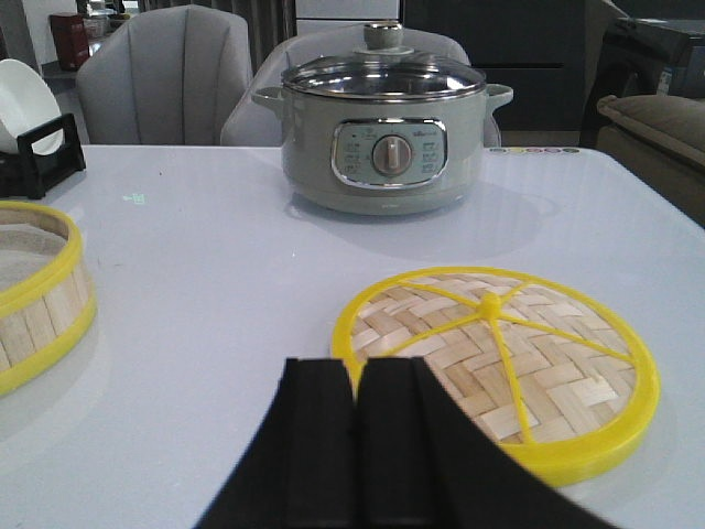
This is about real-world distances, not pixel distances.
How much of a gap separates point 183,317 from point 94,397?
0.10 m

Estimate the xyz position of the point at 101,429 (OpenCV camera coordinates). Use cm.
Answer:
(-15.4, 11.0, 34.0)

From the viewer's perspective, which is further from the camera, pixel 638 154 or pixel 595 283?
pixel 638 154

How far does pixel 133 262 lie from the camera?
0.53 metres

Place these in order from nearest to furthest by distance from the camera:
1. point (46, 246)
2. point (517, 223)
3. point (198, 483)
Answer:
point (198, 483)
point (46, 246)
point (517, 223)

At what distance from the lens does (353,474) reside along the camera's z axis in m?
0.08

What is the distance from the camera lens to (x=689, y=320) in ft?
1.47

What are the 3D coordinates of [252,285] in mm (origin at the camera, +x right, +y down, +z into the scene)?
(-88, 31, 493)

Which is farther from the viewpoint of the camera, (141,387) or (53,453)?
(141,387)

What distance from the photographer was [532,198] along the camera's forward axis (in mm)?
681

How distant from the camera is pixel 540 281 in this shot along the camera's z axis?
46.1 cm

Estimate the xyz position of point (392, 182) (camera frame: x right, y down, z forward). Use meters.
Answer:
(0.046, -0.073, 0.566)

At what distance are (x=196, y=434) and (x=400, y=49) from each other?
1.556 ft

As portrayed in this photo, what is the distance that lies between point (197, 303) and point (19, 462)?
0.18 meters

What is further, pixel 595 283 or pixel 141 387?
pixel 595 283

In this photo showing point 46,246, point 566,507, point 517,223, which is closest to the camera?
point 566,507

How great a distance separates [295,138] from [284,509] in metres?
0.56

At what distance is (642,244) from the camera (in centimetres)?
57.1

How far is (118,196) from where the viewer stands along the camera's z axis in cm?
68.6

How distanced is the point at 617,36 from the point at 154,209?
201.4 centimetres

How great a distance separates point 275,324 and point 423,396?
0.35 metres

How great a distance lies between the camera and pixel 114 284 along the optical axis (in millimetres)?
495

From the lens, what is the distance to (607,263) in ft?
1.75
